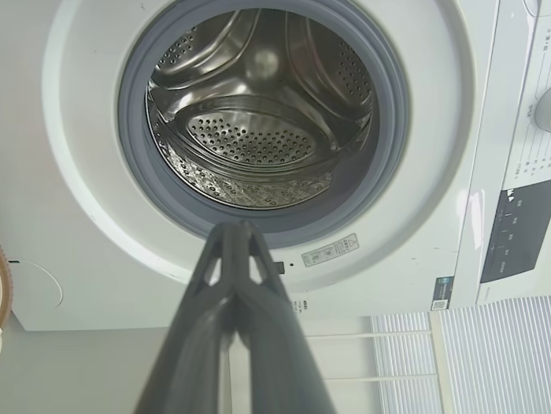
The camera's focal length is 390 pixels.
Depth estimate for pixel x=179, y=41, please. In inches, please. ~16.7 inches
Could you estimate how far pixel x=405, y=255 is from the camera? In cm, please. ~53.4 centimetres
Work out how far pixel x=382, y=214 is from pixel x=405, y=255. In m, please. ~0.068 metres
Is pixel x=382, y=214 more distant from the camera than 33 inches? no
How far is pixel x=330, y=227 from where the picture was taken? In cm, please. ~53.4 centimetres
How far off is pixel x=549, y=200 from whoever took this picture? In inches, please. ~20.3 inches
